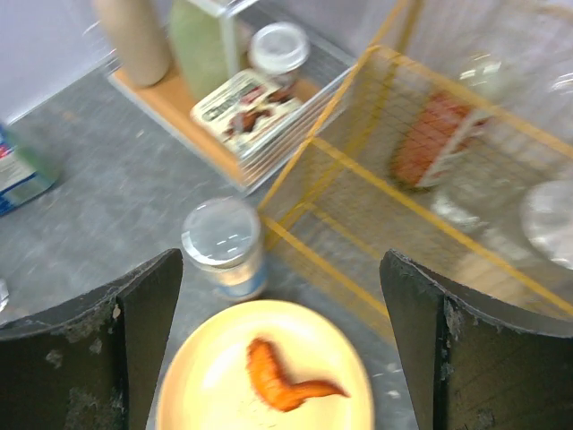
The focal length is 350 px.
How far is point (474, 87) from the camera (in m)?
0.26
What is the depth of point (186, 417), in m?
0.34
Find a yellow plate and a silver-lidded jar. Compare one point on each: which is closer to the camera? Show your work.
Yellow plate: pixel (208, 394), depth ≈ 34.7 cm
Silver-lidded jar: pixel (221, 237), depth ≈ 26.4 cm
Compare the depths: 26.4 < 34.7
Closer: silver-lidded jar
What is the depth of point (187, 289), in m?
0.40
